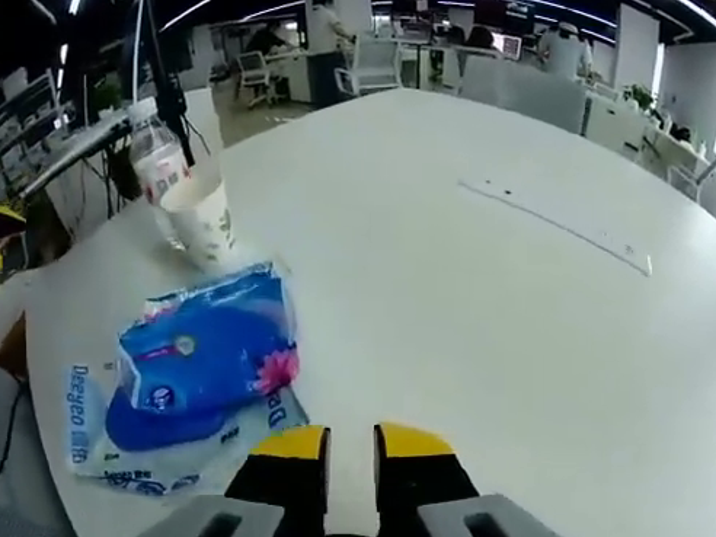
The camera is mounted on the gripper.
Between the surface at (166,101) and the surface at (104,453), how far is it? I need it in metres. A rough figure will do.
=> 0.63 metres.
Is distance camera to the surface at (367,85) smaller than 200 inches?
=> Yes.
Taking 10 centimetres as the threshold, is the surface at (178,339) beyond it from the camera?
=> Yes.
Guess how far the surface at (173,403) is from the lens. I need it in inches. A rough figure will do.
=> 7 inches.
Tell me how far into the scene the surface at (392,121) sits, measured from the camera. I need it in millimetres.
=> 615 millimetres.
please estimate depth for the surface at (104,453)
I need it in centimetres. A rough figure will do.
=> 14 centimetres.
